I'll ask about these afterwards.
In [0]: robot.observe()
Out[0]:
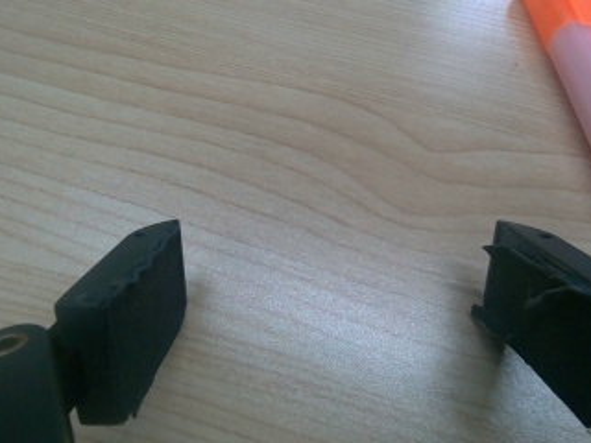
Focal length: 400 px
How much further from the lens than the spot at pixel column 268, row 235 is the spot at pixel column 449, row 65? 3.3 cm
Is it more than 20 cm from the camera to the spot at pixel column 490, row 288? no
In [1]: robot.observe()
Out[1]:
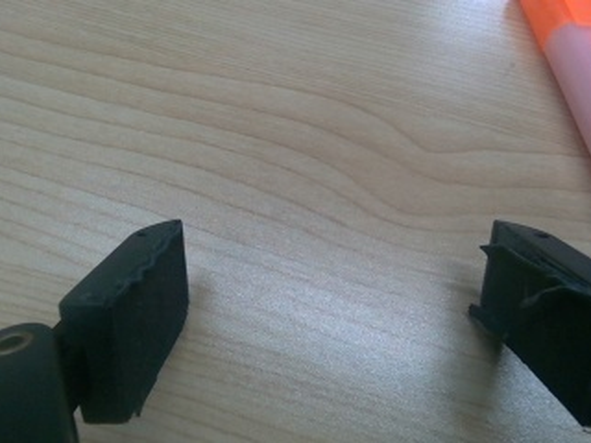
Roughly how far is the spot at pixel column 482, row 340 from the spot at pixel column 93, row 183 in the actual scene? 11.9 cm
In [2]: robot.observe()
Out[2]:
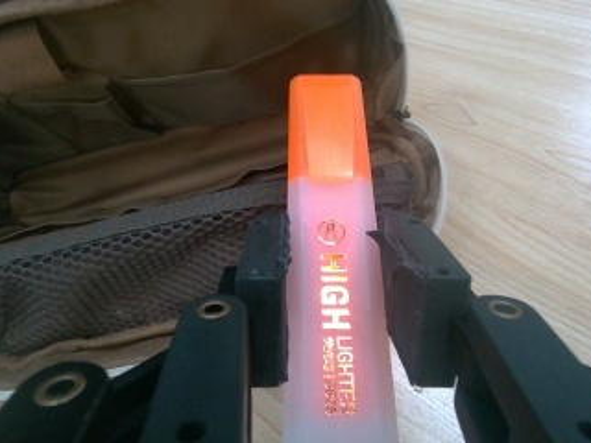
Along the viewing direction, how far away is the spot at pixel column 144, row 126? 19.8 cm
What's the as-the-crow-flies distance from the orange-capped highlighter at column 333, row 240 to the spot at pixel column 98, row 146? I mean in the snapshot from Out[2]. 16.9 cm
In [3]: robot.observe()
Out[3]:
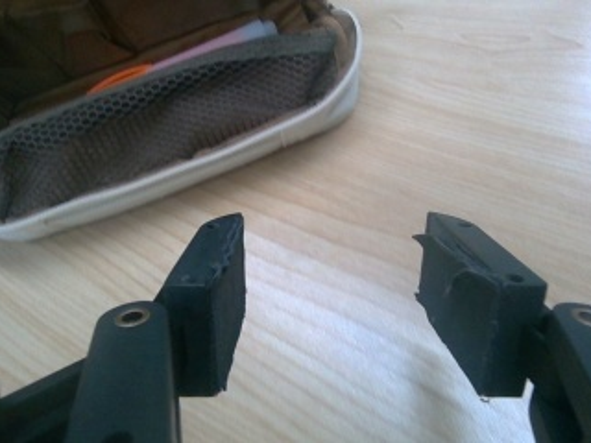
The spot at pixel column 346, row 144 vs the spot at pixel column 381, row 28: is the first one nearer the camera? yes
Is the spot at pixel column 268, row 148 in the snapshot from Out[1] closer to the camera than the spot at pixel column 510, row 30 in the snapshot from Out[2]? yes
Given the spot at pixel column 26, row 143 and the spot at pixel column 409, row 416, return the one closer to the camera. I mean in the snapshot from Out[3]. the spot at pixel column 409, row 416
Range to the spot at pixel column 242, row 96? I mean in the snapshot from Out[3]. 19.7 cm
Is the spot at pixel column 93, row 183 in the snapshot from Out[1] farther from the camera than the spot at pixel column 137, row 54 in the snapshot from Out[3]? no
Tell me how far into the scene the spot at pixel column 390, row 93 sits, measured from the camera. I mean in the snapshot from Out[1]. 14.0 cm
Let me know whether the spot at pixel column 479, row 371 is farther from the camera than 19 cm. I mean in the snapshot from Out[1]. no
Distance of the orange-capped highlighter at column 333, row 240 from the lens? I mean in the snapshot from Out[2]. 8.6 cm
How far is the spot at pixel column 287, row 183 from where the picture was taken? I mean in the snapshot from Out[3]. 19.3 cm
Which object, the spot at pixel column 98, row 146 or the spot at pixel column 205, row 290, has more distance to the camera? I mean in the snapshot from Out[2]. the spot at pixel column 98, row 146
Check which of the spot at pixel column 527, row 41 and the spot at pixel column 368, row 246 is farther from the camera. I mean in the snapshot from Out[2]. the spot at pixel column 527, row 41
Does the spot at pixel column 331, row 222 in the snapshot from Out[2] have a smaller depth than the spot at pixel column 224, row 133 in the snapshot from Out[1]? yes
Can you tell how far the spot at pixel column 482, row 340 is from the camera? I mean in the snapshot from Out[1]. 9.9 cm
